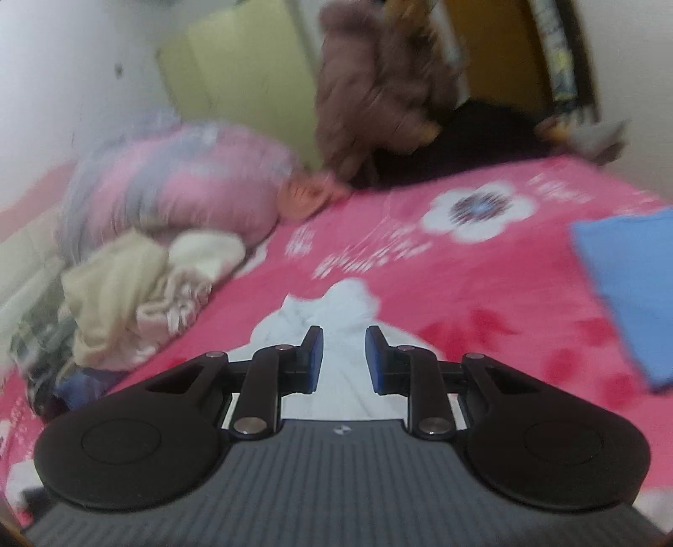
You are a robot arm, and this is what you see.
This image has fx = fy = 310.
Question: Camera distance of the spot at pixel [176, 106]?
Answer: Depth: 1875 millimeters.

Question: Camera distance of the spot at pixel [376, 292]?
Answer: Depth: 470 millimeters.

Question: Camera distance of the spot at pixel [356, 83]?
Answer: Depth: 663 millimeters.

